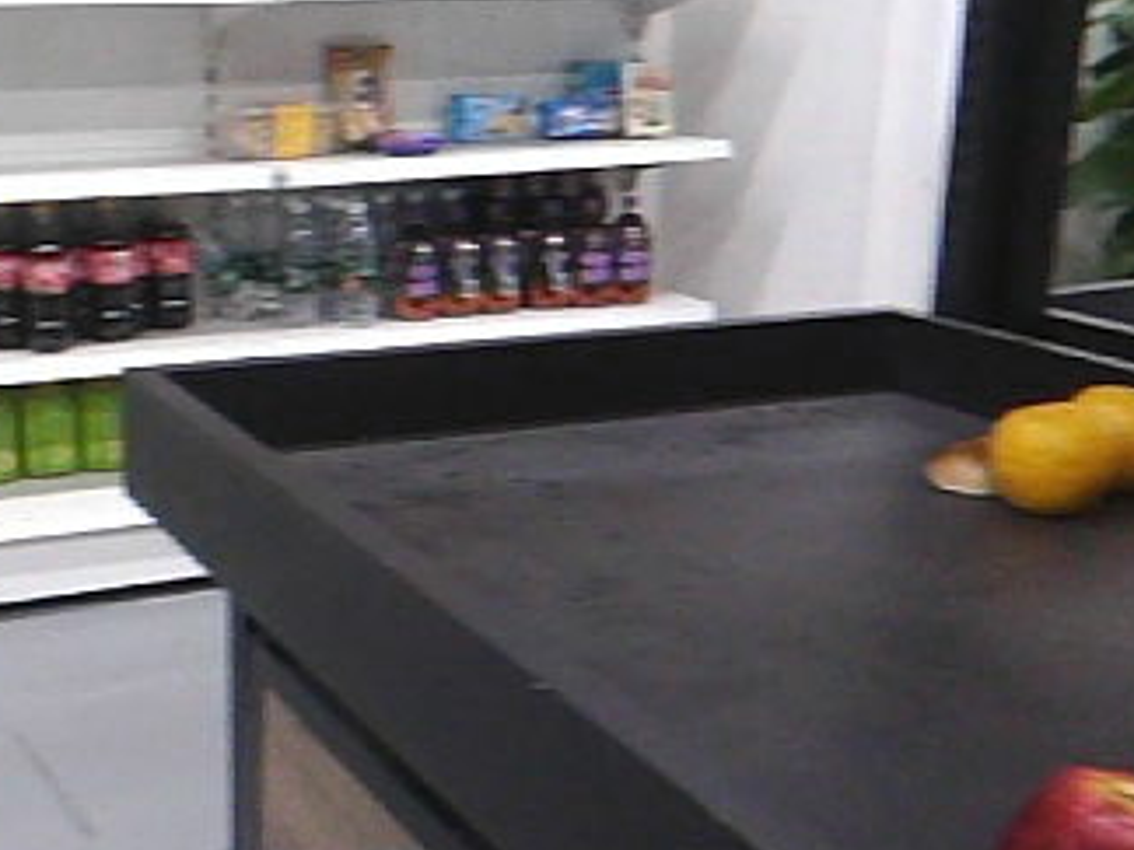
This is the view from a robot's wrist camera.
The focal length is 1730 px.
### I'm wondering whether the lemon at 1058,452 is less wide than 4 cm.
No.

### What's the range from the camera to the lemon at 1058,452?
Its depth is about 114.9 cm.

